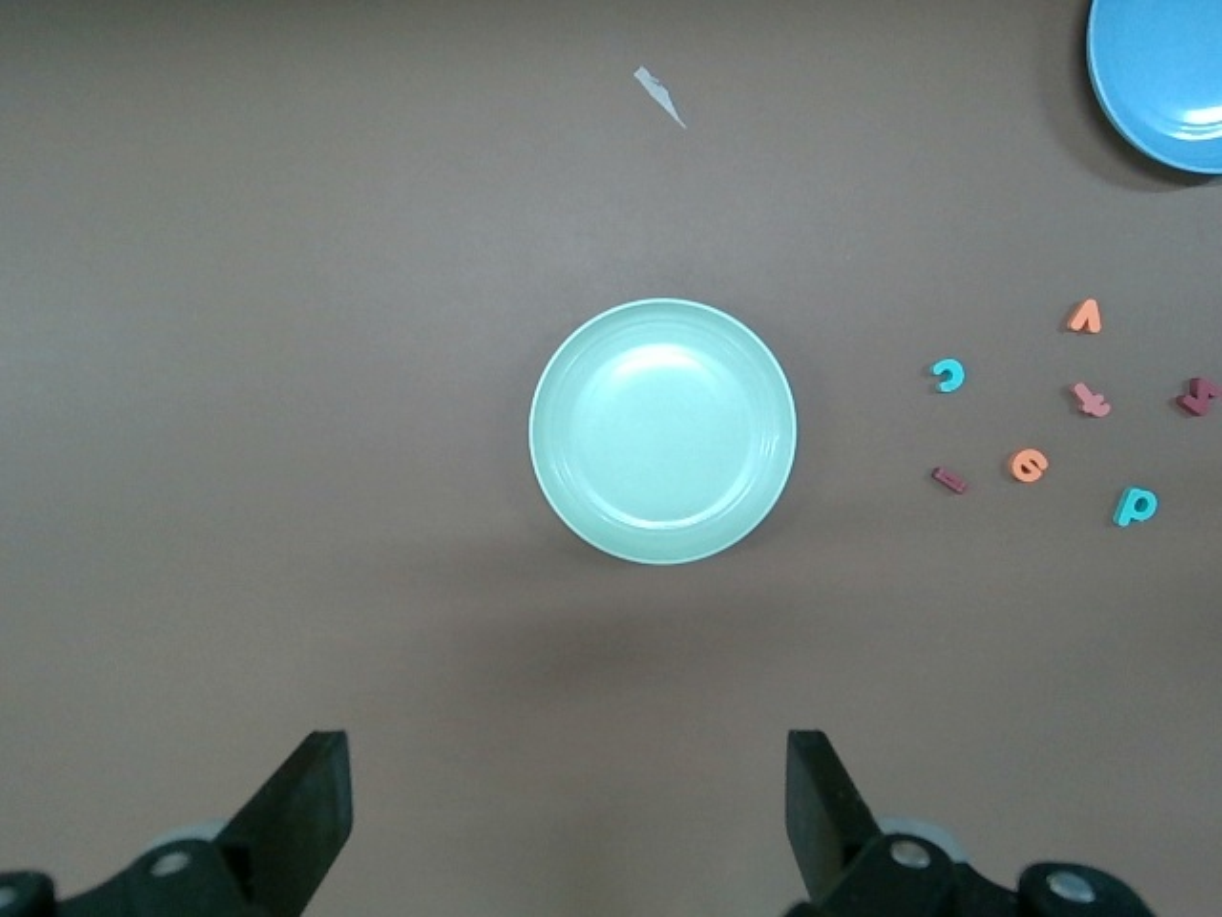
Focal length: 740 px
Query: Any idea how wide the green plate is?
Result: About 19.7cm across.
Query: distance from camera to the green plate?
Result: About 56.5cm from the camera.
